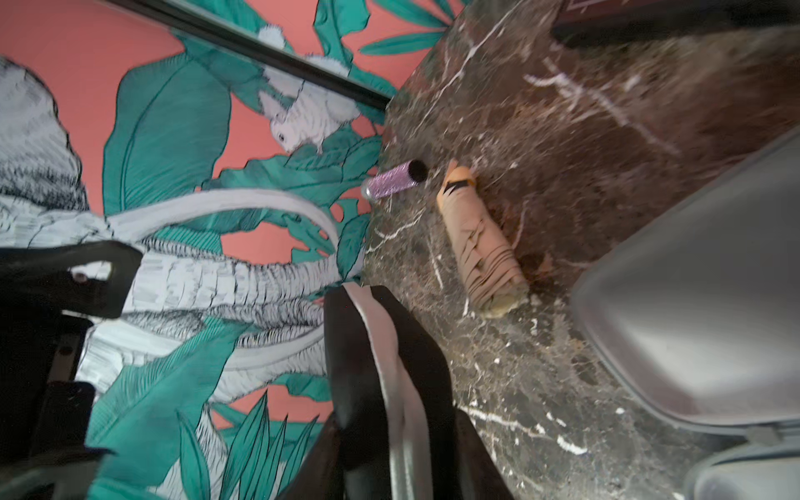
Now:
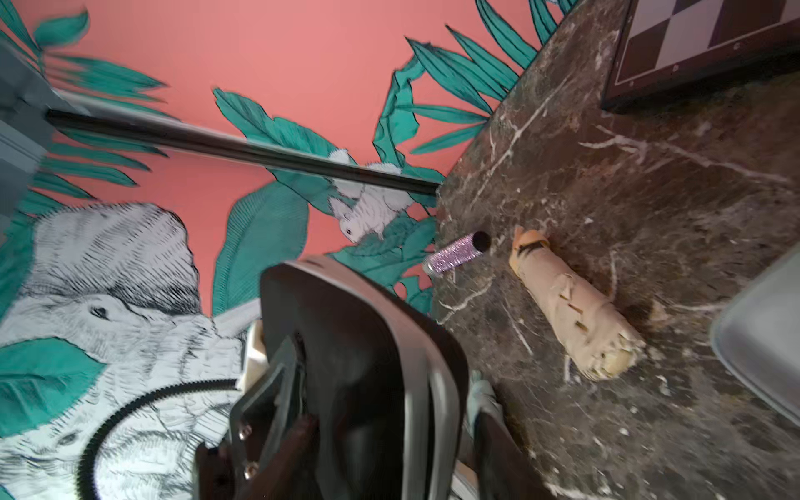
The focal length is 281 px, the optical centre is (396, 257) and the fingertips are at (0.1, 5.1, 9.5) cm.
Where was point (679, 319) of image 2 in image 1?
[560, 272]
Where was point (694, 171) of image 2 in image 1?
[611, 129]
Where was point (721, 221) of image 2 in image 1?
[617, 185]
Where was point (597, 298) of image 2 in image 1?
[500, 245]
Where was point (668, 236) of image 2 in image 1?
[572, 192]
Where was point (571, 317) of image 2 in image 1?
[474, 260]
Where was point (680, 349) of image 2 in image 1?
[553, 298]
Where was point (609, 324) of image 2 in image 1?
[503, 270]
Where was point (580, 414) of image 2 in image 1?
[468, 344]
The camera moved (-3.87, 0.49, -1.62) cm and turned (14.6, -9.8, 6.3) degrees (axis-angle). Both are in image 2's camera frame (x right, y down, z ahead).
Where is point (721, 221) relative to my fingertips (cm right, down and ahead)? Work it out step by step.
In image 1: (617, 185)
Lens distortion: small
Corrected for the turn = (617, 185) rotated by (-14.6, 9.8, -6.3) degrees = (687, 223)
Disparity in x = 687 − 721 = -34 px
Pixels from centre = 687 − 396 = 291 px
Depth = (focal length × move right − pixels from centre × move ahead) / disparity = (281 × (-3.87) − 291 × (-1.62)) / (-34) = (-1087.47 − (-471.42)) / (-34) = -616.05 / (-34) = 18.1 cm
Right of the camera ≈ 21.1 cm
Down from the camera ≈ -2.2 cm
From the fingertips = (right, down, depth) − fingertips = (21.1, -2.2, 18.1) − (0.1, 5.1, 9.5) = (21.0, -7.3, 8.6) cm
If I closed now, would that point be between the fingertips? no
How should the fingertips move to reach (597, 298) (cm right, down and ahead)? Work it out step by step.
In image 1: (500, 245)
Lens distortion: small
Corrected for the turn = (500, 245) rotated by (-14.6, 9.8, -6.3) degrees = (563, 304)
Disparity in x = 563 − 597 = -34 px
Pixels from centre = 563 − 396 = 167 px
Depth = (focal length × move right − pixels from centre × move ahead) / disparity = (281 × (-3.87) − 167 × (-1.62)) / (-34) = (-1087.47 − (-270.54)) / (-34) = -816.93 / (-34) = 24.0 cm
Right of the camera ≈ 17.3 cm
Down from the camera ≈ 3.3 cm
From the fingertips = (right, down, depth) − fingertips = (17.3, 3.3, 24.0) − (0.1, 5.1, 9.5) = (17.2, -1.8, 14.5) cm
If I closed now, would that point be between the fingertips? no
